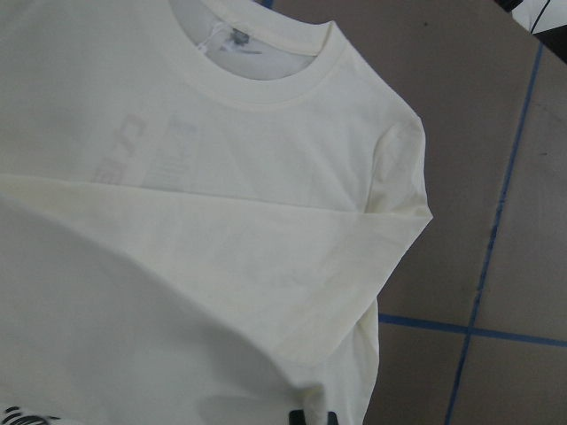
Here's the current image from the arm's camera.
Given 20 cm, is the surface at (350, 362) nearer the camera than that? nope
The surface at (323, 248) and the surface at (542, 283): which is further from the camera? surface at (542, 283)
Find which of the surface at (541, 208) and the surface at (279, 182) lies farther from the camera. surface at (541, 208)
